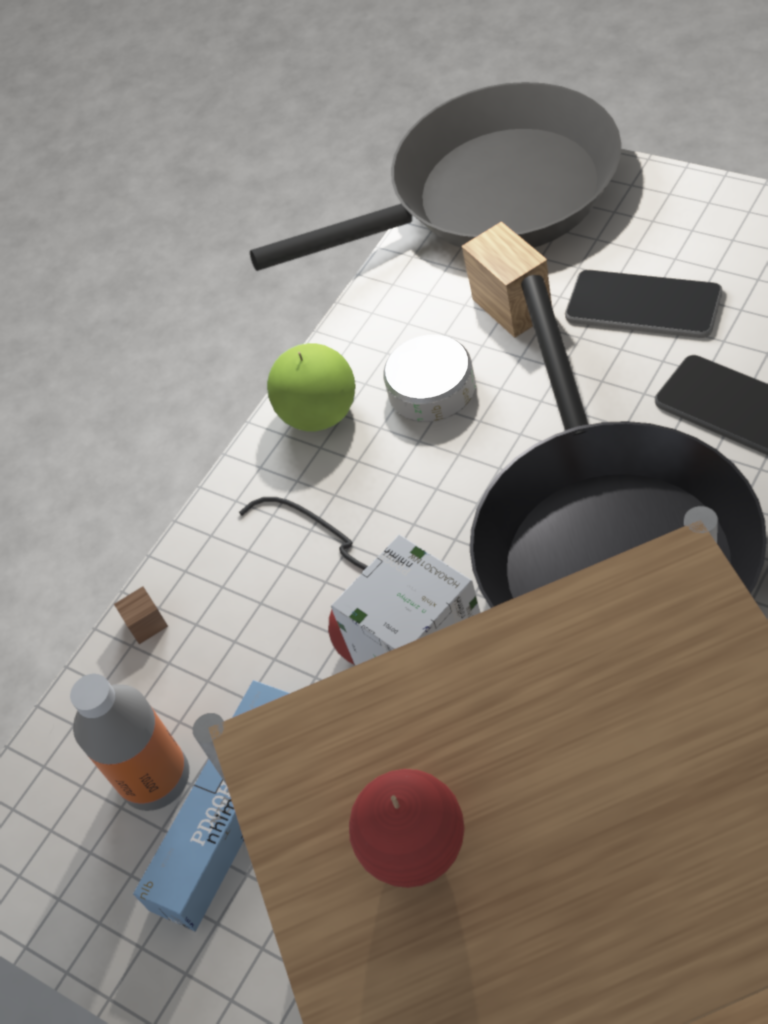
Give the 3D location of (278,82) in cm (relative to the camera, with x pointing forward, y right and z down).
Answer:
(296.4, -23.2, -94.3)

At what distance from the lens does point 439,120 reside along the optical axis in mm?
1472

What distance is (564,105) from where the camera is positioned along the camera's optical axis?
1453 mm

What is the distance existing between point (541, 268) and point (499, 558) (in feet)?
0.975

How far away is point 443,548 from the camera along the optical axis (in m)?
1.185

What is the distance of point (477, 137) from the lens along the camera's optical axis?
149.1cm

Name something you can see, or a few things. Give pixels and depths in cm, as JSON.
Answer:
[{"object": "pan", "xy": [487, 170], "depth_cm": 145.6}, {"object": "bottle", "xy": [128, 743], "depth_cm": 100.8}]

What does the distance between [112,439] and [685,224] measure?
134.6 cm

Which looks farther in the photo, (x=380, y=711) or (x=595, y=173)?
(x=595, y=173)

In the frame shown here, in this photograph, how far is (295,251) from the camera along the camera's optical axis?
1354 mm

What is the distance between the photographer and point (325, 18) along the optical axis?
307.2 centimetres

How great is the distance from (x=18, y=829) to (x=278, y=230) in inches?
70.06

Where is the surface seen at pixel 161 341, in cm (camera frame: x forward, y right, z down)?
(255.9, -42.2, -32.3)

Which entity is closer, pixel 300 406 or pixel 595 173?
pixel 300 406

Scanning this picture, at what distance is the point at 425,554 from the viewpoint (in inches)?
37.52

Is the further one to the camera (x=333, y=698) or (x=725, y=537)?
(x=725, y=537)

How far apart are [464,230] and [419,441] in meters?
0.276

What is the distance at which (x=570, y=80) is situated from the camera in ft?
9.120
